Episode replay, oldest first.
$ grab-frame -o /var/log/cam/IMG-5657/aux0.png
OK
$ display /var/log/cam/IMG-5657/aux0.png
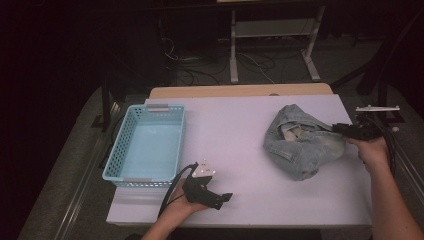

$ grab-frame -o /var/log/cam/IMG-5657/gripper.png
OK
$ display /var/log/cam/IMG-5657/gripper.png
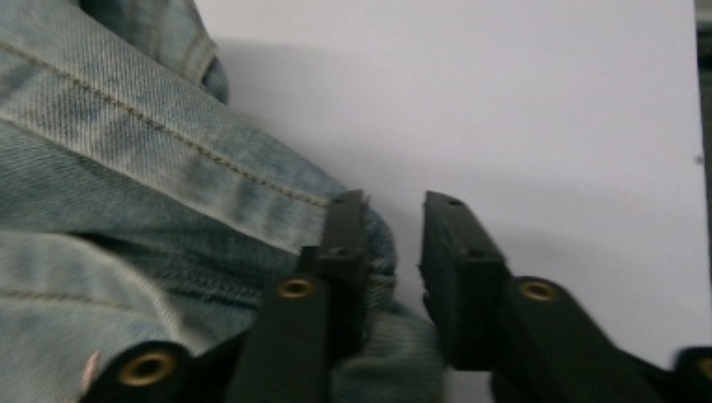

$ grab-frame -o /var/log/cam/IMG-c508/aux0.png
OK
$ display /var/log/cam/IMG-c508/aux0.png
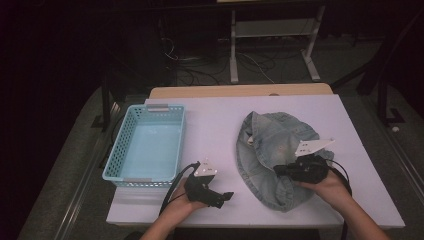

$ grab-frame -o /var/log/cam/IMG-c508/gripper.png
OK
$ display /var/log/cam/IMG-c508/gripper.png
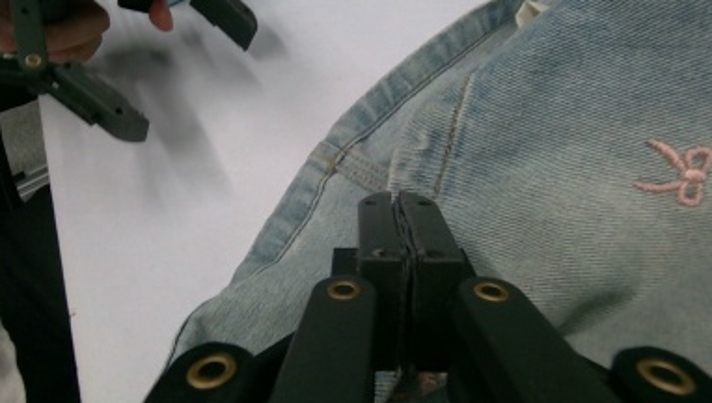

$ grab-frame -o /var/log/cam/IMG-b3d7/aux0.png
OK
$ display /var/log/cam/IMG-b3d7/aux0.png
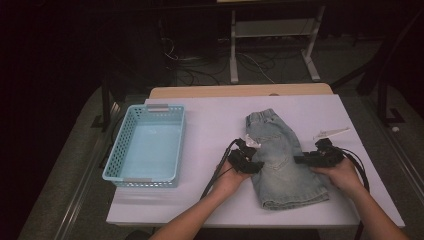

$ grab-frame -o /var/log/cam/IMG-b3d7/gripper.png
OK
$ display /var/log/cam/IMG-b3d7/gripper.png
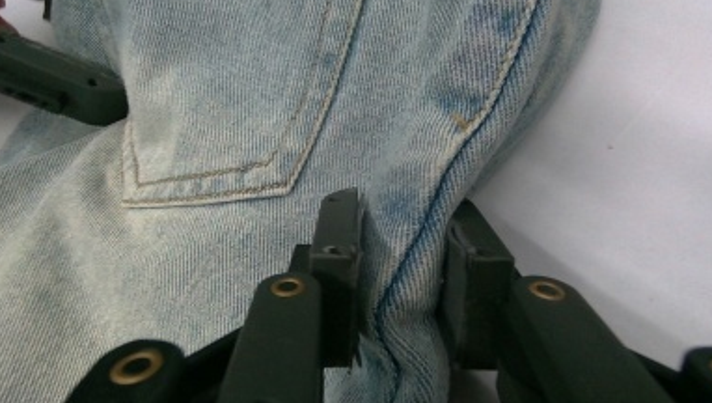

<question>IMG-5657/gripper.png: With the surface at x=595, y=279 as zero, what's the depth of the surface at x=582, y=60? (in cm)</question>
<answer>About 5.0 centimetres</answer>
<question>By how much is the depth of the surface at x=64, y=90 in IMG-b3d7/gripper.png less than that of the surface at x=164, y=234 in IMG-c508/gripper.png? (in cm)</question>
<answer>7.0 centimetres</answer>
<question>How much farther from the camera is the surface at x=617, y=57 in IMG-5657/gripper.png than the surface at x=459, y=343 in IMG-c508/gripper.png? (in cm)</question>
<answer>11.1 centimetres</answer>
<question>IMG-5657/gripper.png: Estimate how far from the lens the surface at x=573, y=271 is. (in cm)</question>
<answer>About 13.9 centimetres</answer>
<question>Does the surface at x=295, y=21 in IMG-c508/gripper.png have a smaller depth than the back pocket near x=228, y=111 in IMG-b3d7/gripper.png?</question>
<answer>No</answer>
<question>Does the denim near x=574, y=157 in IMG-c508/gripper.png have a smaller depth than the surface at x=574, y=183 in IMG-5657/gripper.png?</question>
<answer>Yes</answer>
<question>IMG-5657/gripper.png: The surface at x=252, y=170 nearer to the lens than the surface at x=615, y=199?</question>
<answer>Yes</answer>
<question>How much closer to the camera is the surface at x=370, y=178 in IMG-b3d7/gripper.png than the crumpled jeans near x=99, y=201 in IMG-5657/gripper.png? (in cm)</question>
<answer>2.3 centimetres</answer>
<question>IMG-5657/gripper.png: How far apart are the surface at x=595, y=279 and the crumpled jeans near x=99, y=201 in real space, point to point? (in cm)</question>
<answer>About 16.0 centimetres</answer>
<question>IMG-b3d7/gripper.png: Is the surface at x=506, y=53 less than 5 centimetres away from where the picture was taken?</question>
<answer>No</answer>
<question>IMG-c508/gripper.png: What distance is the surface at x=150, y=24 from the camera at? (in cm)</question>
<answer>About 30.2 centimetres</answer>
